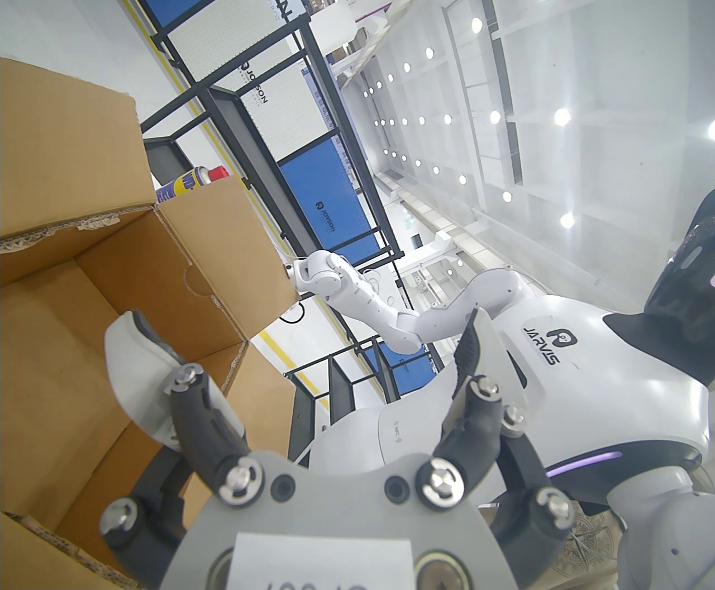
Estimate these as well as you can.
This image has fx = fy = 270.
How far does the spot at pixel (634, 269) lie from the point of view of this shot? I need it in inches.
Approximately 150.3 inches.
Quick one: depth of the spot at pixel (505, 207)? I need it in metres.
The camera is 5.615 metres from the spot at pixel (505, 207).
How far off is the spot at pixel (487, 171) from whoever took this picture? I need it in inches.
It's about 220.7 inches away.
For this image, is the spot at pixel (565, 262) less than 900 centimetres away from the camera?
Yep
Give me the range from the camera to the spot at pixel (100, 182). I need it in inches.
9.3 inches or so.
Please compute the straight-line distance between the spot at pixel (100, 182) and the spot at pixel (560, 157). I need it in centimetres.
The distance is about 598.3 centimetres.
